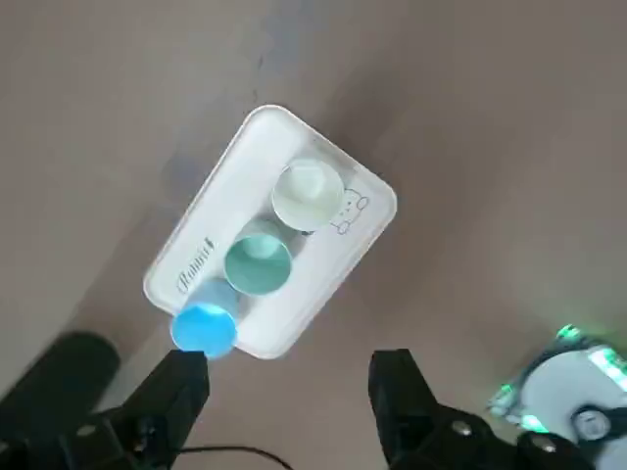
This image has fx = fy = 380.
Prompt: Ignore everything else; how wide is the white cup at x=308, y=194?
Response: 7.6 cm.

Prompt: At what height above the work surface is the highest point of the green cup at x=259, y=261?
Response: 6.8 cm.

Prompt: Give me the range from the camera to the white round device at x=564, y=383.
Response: 59.2 cm.

